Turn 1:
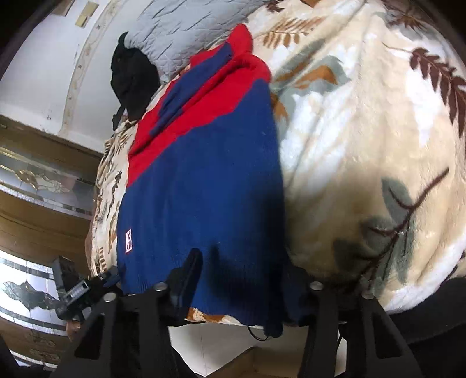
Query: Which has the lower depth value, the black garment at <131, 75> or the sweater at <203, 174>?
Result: the sweater
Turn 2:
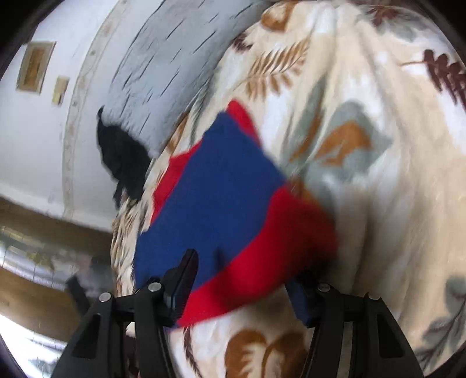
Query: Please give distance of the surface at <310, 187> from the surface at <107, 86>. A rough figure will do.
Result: about 101 cm
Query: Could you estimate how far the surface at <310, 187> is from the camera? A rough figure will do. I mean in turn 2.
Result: about 12 cm
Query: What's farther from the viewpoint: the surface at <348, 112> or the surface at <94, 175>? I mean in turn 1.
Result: the surface at <94, 175>
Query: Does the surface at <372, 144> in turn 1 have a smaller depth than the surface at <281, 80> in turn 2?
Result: yes
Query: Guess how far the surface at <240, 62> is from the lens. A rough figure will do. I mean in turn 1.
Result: about 20 cm
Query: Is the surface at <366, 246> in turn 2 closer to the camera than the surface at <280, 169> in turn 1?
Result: yes
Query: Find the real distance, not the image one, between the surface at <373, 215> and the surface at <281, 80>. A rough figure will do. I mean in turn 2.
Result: about 19 cm
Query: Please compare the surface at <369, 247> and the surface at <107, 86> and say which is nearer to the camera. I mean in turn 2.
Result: the surface at <369, 247>
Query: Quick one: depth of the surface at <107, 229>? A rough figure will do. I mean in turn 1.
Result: about 45 cm
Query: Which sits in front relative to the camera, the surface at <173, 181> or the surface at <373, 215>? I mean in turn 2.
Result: the surface at <373, 215>
